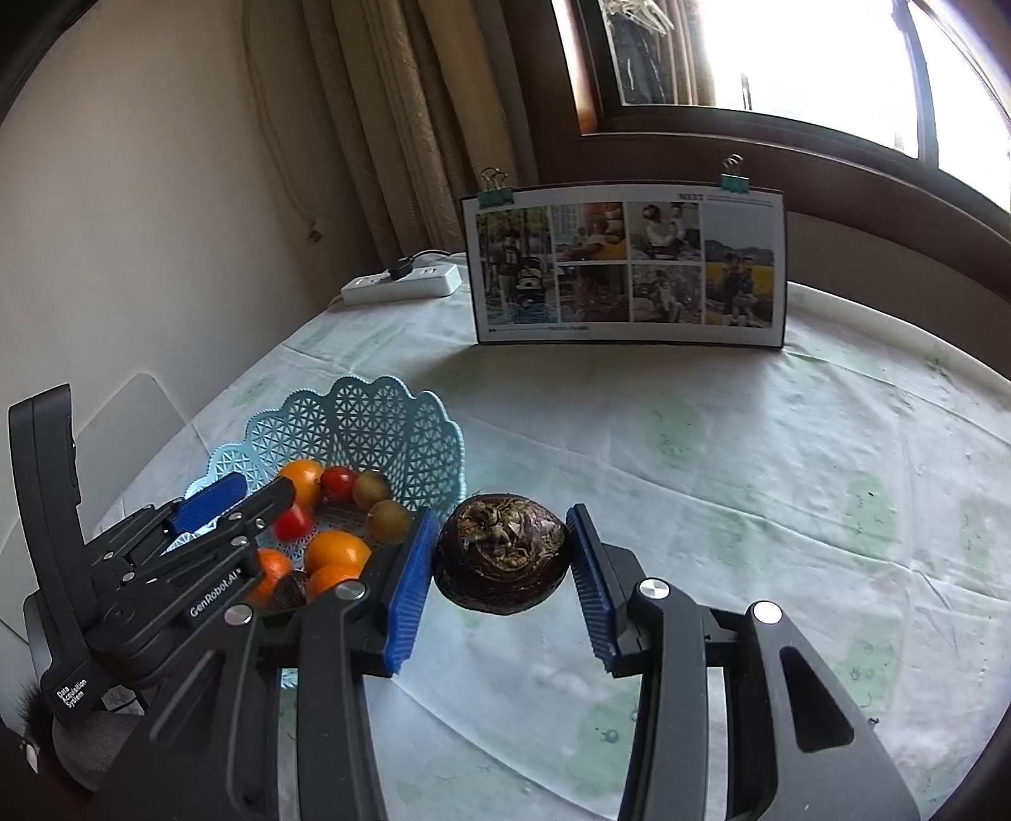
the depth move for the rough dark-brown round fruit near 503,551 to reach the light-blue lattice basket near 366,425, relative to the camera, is farther
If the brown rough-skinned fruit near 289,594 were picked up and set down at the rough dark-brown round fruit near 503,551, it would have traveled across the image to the right.
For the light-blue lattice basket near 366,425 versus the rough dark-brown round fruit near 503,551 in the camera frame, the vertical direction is up.
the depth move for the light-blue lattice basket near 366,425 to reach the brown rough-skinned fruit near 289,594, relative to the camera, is closer
